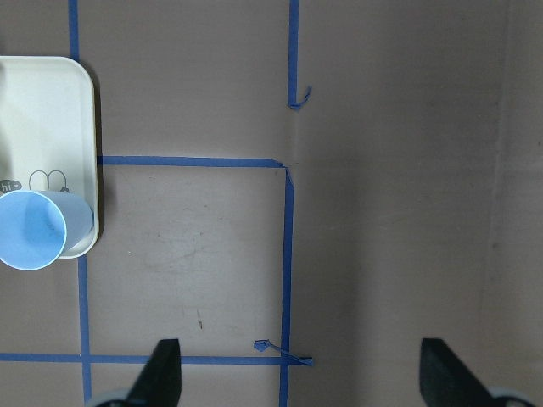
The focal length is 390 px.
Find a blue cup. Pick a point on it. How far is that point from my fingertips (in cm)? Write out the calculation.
Where the fingertips would meet: pixel (304, 346), depth ≈ 16.0 cm
Blue cup: pixel (42, 224), depth ≈ 44.2 cm
Ahead = object depth - fingertip depth = 44.2 - 16.0 = 28.2 cm
Right of the fingertips ≈ -27.2 cm
Down from the fingertips ≈ -3.6 cm
Distance = √(ahead² + right² + down²) = √(28.2² + (-27.2)² + (-3.6)²) = 39.3 cm
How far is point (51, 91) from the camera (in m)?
0.43
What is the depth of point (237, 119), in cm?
44.3
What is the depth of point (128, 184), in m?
0.45
